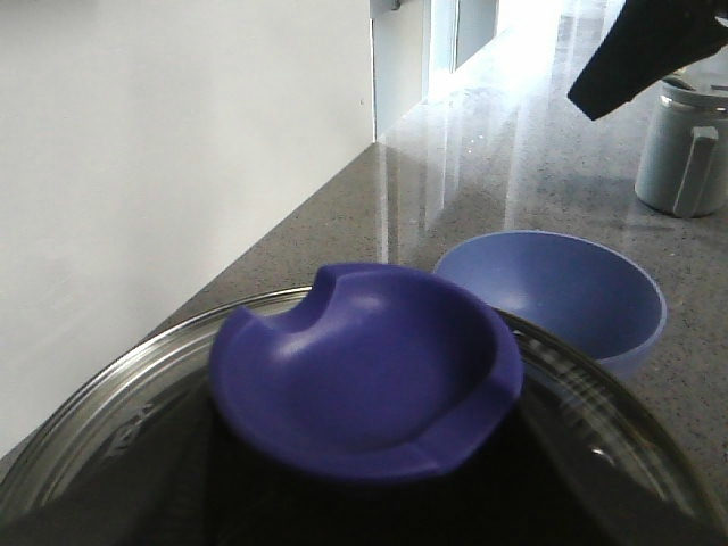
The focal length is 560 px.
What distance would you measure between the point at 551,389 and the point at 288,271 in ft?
1.22

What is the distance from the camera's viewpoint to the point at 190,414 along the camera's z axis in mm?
94

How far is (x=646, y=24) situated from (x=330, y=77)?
412 mm

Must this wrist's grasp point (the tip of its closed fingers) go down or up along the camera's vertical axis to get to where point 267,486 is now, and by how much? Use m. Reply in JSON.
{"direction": "down", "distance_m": 0.022}

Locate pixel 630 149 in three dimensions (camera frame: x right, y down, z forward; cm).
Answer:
(34.8, -13.2, 73.9)

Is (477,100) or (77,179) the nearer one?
(77,179)

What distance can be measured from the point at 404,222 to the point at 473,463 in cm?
48.2

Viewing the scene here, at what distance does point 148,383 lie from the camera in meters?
0.17

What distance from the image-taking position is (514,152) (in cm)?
74.0

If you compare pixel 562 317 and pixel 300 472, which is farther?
pixel 562 317

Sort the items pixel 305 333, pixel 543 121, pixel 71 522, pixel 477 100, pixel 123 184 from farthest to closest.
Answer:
pixel 477 100, pixel 543 121, pixel 123 184, pixel 305 333, pixel 71 522

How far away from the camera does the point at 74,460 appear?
142mm

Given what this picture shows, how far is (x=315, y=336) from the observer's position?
0.412 ft

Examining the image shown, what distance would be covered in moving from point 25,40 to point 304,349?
29.6 cm

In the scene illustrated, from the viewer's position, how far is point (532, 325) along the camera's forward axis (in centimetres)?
18.8

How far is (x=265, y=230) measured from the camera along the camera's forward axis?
0.58 m

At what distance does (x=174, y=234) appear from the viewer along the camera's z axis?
0.46 m

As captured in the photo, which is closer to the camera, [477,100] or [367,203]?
[367,203]

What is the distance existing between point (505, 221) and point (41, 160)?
425 mm

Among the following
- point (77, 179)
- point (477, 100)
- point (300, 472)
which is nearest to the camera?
point (300, 472)

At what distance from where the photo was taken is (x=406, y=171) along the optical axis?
697 mm

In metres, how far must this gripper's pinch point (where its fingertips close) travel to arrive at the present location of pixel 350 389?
0.005

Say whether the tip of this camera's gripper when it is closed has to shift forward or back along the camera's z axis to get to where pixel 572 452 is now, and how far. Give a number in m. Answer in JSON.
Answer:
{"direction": "back", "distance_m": 0.031}

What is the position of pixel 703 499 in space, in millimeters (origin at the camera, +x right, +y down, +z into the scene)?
(81, 60, 136)

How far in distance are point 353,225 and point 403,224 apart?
2.07 inches

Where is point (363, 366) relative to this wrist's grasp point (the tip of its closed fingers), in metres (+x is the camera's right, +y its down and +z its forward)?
(0.000, -0.008, 0.006)

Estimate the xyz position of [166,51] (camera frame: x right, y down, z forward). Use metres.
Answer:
(-0.144, -0.144, 0.410)
